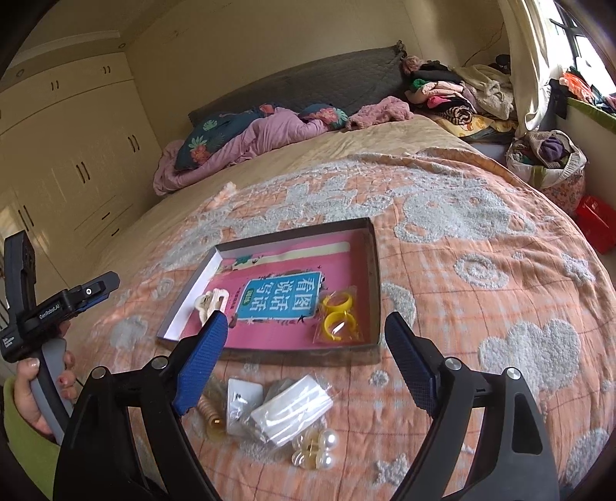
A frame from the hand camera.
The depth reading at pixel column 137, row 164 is 2.056 meters.
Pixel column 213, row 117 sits 1.451 meters from the camera.
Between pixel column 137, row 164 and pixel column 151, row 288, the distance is 2.482 meters.
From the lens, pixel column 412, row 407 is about 0.164 meters away.
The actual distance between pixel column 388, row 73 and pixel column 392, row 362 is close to 2.079 meters.
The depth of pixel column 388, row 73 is 1.427 meters.
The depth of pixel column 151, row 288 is 0.467 meters.
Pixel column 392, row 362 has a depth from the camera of 0.207 meters.
